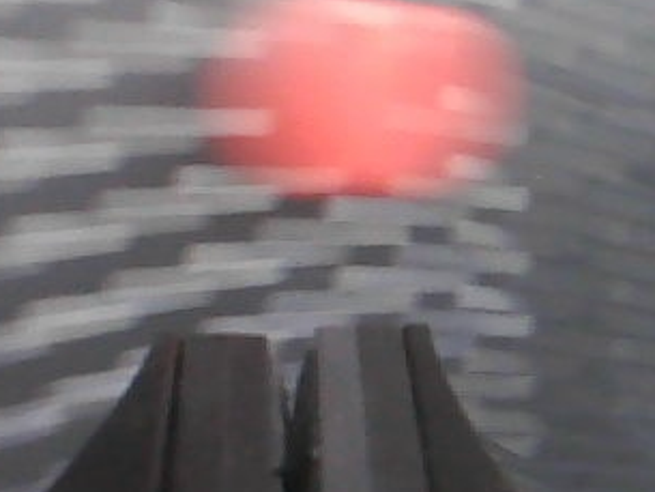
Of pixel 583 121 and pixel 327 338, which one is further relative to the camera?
pixel 583 121

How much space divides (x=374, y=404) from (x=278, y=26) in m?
0.114

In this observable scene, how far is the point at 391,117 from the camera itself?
0.606 feet

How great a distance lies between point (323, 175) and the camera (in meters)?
0.196

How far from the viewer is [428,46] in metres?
0.186

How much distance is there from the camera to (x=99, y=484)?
0.083m

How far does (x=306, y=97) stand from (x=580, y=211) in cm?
10.4

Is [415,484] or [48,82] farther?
[48,82]

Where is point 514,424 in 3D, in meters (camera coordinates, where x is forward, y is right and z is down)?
(0.275, 0.047, 0.044)

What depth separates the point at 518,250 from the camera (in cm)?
25.7

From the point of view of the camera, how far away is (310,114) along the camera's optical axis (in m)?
0.188

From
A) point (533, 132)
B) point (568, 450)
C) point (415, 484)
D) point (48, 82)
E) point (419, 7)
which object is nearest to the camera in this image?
point (415, 484)

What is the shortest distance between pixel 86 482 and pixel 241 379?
0.023 metres

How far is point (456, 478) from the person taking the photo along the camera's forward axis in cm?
8.8

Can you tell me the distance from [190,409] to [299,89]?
9.9cm

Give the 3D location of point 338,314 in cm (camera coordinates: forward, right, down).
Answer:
(23.8, 0.2, 1.5)

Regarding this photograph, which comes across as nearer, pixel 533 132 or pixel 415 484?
pixel 415 484

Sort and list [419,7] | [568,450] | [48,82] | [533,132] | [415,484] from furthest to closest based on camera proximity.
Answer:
[568,450]
[533,132]
[419,7]
[48,82]
[415,484]

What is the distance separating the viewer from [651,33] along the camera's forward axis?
26.4 centimetres

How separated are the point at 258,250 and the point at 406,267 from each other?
3.9cm

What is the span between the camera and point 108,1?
0.183 metres

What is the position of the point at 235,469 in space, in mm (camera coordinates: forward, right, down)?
(91, -8, 19)

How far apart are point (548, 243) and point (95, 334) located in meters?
0.117
